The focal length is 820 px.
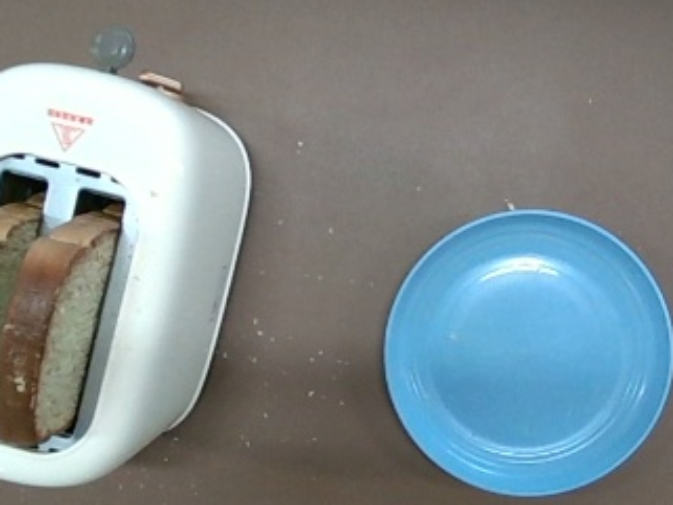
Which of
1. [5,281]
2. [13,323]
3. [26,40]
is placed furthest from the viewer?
[26,40]

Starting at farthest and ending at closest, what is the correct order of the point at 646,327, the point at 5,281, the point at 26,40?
the point at 26,40
the point at 646,327
the point at 5,281

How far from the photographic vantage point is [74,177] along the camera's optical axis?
0.430 meters

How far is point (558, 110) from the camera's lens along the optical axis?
0.567 metres

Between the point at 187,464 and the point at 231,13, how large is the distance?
0.323 meters

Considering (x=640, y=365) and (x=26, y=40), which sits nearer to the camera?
(x=640, y=365)

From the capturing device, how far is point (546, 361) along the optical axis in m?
0.564

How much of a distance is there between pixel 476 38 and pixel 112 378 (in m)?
0.336

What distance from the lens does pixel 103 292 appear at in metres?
0.427

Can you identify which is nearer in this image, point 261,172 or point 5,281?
point 5,281

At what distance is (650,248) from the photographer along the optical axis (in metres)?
0.565

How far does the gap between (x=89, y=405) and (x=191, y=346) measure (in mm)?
90

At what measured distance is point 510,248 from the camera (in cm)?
55.9

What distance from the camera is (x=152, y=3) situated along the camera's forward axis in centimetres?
58.4

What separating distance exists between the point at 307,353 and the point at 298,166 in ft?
0.436

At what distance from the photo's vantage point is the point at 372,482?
1.913ft

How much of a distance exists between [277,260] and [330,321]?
0.187 feet

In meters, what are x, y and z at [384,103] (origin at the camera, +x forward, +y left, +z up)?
(0.575, -0.035, 0.105)

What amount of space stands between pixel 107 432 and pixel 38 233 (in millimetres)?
110

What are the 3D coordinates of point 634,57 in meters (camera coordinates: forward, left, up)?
(0.562, -0.210, 0.138)

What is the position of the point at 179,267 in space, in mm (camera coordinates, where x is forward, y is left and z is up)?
(439, 83, -8)

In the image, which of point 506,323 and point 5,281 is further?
point 506,323

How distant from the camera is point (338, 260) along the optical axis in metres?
0.580
